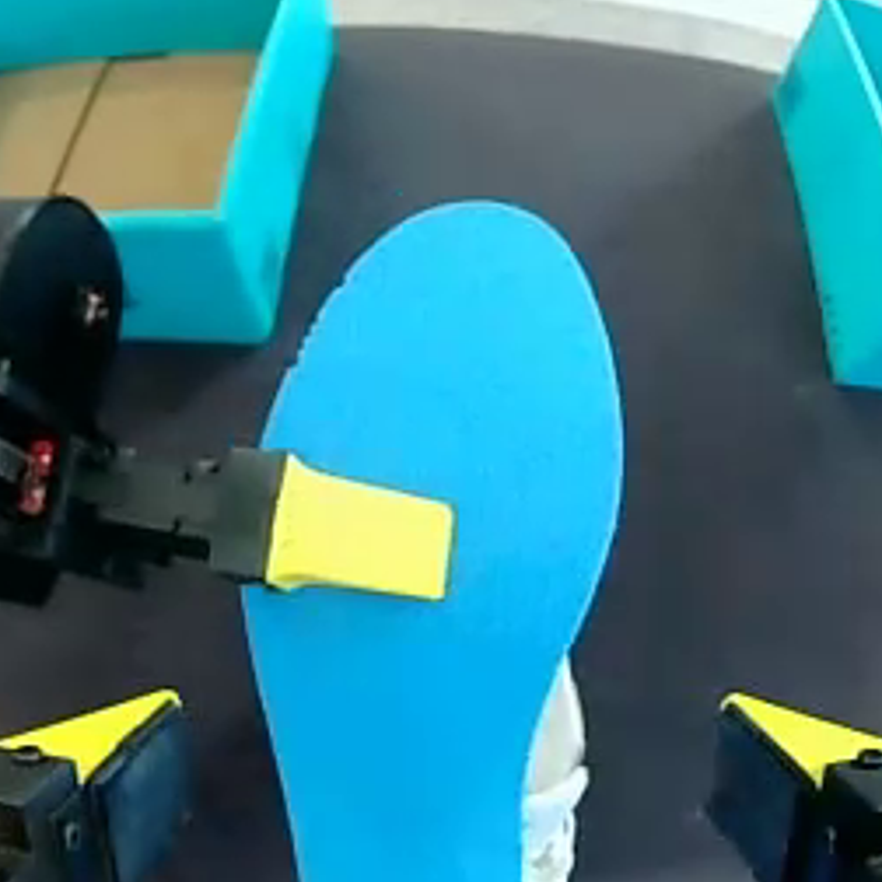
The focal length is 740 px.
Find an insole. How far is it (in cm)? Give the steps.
Position in the image: (453, 383)
Opposite edges: (247, 614), (567, 650)
Span in pixels = √((567 - 247)² + (650 - 614)²) = 322 px
True span ≈ 7.4 cm
Depth = focal length · true span / span in pixels = 740 · 7.4 / 322 = 17.0 cm
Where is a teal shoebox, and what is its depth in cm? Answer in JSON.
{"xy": [141, 78], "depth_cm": 56.2}
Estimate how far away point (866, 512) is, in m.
0.467
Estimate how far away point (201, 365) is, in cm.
48.3
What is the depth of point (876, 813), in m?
0.063
